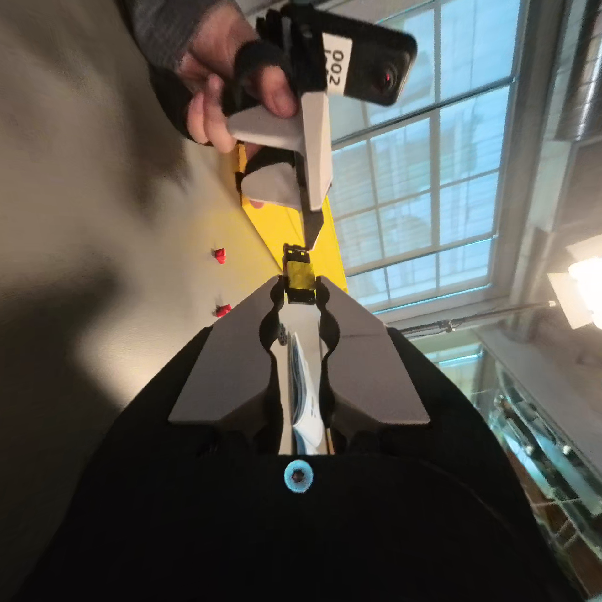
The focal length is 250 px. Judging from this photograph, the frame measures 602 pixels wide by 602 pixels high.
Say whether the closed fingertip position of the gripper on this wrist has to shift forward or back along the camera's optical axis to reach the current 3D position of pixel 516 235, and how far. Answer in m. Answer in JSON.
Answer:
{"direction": "forward", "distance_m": 2.852}

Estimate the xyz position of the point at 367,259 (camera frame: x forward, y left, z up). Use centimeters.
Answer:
(330.8, -87.7, 54.8)

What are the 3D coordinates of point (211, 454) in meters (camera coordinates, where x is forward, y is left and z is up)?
(0.062, 0.022, -0.037)

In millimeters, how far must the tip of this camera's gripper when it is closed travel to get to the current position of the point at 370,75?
186

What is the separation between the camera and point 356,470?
0.167 feet

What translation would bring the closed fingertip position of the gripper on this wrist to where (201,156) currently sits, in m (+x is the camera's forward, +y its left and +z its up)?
(0.079, 0.091, 0.119)

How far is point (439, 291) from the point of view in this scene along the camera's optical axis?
11.842ft

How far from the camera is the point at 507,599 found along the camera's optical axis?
3.7cm

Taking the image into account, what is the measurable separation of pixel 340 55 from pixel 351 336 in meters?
0.233

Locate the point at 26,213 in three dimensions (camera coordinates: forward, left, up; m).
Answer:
(0.084, 0.091, 0.029)

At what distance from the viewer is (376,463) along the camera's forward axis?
0.170 ft

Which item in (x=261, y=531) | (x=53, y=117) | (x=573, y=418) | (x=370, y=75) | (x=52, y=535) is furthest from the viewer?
(x=573, y=418)

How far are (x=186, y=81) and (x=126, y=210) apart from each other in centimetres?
13.5

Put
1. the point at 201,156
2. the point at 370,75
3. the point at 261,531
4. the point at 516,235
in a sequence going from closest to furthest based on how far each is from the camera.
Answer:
1. the point at 261,531
2. the point at 370,75
3. the point at 201,156
4. the point at 516,235

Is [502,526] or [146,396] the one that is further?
[146,396]

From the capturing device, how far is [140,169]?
0.146 m

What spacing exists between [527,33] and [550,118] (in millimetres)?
800

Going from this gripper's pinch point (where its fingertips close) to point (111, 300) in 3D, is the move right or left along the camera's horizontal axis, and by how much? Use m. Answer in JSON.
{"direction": "left", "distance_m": 0.079}

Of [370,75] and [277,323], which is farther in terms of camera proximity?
[370,75]

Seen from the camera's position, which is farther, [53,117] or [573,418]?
[573,418]

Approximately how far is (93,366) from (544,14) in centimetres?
358.9

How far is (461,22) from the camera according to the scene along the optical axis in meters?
2.102

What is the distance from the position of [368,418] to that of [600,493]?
4.074 metres

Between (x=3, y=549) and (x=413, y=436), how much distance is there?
0.337ft

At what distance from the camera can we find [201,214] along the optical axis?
0.669 ft

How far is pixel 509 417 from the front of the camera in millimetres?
3681

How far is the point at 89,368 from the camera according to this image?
0.091 metres
